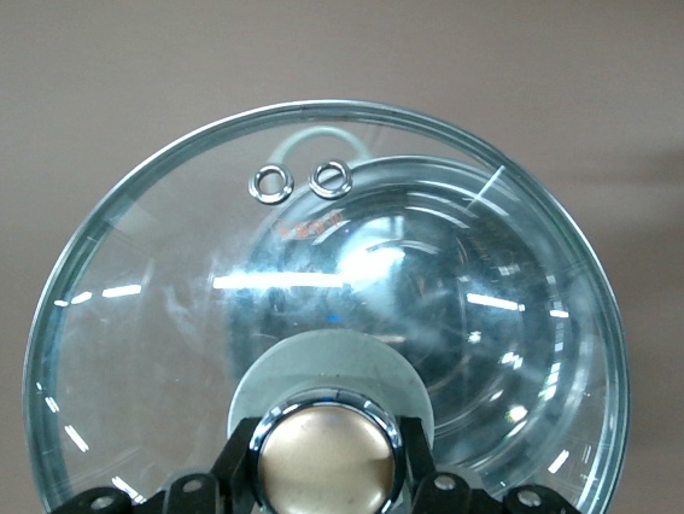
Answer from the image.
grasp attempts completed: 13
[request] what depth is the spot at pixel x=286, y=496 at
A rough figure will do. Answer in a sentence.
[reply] The depth is 5 inches.
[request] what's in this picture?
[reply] A round, clear glass lid with a metal-rimmed knob, seen close up against a plain brownish background, with black gripper parts at the bottom edge.
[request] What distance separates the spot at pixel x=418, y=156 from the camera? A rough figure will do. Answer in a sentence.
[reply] It's 7 inches away.
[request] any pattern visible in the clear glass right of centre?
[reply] Curved concentric rings
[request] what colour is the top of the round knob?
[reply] Gold / beige
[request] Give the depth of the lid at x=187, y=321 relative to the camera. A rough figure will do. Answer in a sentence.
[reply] It's roughly 7 inches from the lens.
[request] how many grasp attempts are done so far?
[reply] 13 grasp attempts have been completed.
